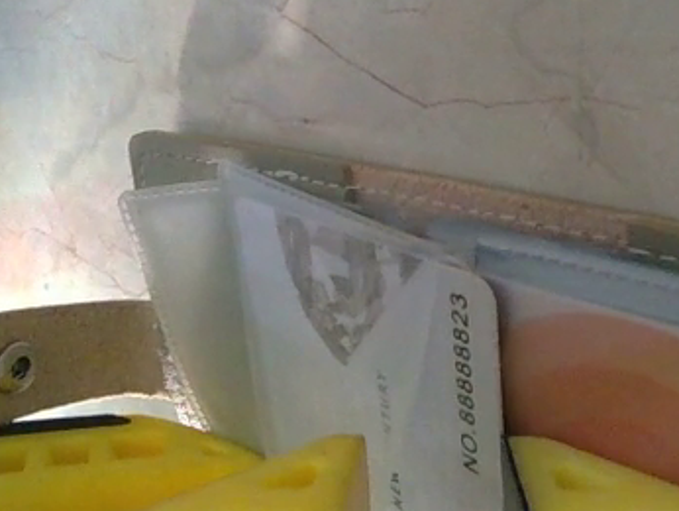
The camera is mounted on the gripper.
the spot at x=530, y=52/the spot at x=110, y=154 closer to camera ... spot at x=530, y=52
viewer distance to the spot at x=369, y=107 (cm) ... 10.6
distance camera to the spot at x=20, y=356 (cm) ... 16.6
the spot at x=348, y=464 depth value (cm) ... 8.4
